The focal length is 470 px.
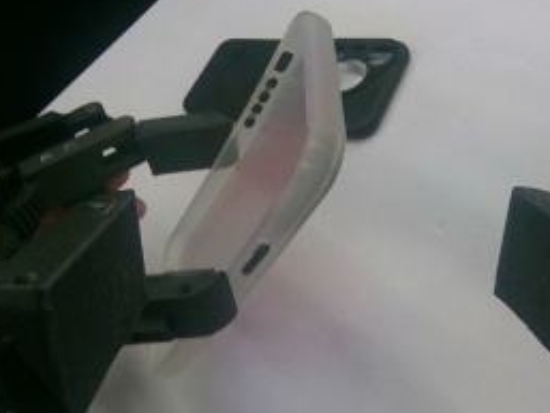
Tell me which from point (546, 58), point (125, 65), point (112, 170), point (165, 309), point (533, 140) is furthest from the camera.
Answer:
point (125, 65)

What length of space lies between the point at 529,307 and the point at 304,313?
0.162 meters

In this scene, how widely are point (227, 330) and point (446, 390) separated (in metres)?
0.117

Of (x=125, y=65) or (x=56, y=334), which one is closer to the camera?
(x=56, y=334)

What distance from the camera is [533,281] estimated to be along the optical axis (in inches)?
3.41

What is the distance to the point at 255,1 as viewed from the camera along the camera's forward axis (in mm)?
421

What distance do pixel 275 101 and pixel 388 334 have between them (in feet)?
0.408

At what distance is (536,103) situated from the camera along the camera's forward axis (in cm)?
25.2

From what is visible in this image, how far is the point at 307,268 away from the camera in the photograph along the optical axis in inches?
10.08

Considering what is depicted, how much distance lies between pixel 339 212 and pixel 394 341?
81 mm

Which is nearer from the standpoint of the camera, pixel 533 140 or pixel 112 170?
pixel 112 170

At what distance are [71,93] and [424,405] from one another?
428 mm

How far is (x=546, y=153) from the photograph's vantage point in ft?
0.768

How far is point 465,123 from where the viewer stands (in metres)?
0.264

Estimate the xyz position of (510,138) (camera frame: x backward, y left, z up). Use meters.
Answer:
(-0.248, -0.127, 0.037)

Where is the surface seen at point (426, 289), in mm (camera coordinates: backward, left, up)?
(-222, -74, -41)

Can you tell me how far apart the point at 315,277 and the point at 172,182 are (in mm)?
141

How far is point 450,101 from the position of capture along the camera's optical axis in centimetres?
27.7

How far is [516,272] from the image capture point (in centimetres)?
9.2

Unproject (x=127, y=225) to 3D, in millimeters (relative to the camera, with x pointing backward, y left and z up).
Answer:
(-93, 29, -4)

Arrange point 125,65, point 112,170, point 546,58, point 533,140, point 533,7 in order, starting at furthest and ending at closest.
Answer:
point 125,65 > point 533,7 > point 546,58 > point 533,140 > point 112,170

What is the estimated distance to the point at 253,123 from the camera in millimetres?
175

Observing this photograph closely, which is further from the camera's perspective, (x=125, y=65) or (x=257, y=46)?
(x=125, y=65)
